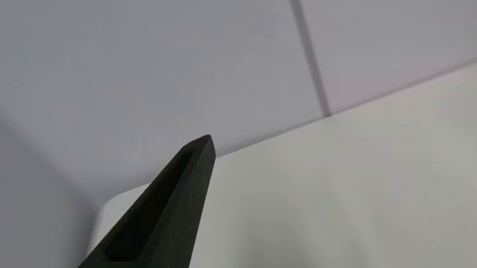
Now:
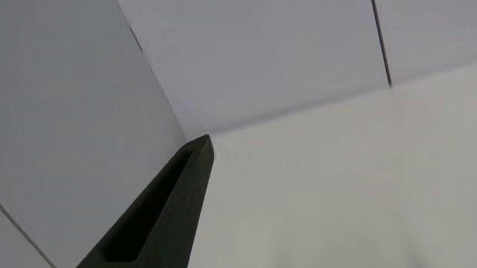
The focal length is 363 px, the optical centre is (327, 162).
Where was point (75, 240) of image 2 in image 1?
out of view
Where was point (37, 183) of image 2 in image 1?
out of view
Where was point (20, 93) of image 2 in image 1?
out of view
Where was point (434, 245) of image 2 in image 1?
out of view
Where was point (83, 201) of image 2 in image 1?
out of view
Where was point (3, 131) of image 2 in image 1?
out of view
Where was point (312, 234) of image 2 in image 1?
out of view
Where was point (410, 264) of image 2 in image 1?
out of view
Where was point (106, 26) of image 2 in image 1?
out of view
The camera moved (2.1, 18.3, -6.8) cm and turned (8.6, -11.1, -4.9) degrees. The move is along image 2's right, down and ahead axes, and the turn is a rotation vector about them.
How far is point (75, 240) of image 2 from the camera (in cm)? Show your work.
Same point in image 1: out of view, so can't triangulate
Depth by eye ≈ 35.9 cm
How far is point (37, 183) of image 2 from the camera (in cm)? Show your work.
Same point in image 1: out of view, so can't triangulate
Depth by eye ≈ 32.7 cm
